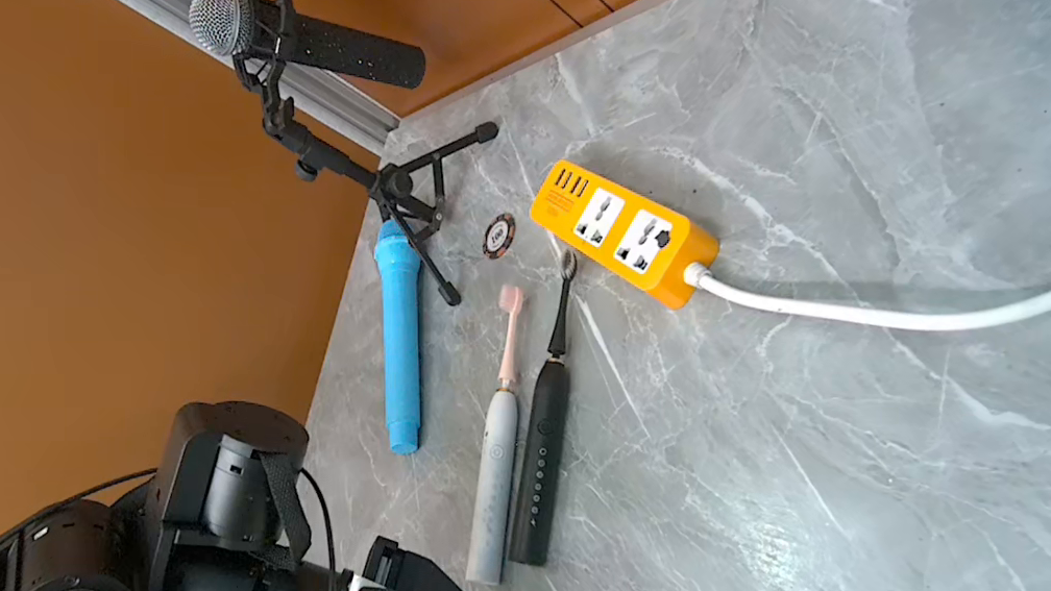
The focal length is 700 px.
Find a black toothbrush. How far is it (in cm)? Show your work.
Location: (538, 474)
Edges: (526, 563), (570, 249)
Size in pixels = √((570 − 526)² + (563 − 249)²) = 317 px
Real size ≈ 21.4 cm
Distance = focal length × real size / size in pixels = 700 × 21.4 / 317 = 47.3 cm
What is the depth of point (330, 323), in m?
0.91
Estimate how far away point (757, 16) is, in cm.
47.0
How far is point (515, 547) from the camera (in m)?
0.48
